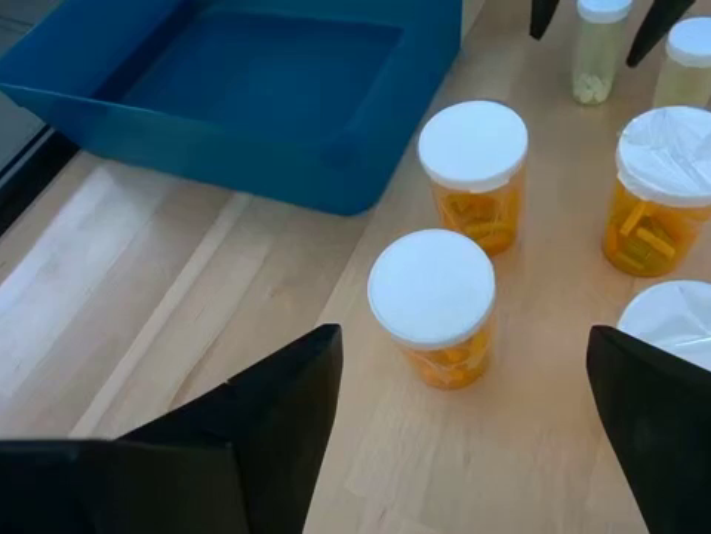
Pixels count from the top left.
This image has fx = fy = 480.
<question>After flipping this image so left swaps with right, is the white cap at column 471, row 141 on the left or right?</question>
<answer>left</answer>
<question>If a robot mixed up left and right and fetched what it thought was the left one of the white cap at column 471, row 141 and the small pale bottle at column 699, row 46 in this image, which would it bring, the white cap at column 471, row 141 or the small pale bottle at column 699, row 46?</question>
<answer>the small pale bottle</answer>
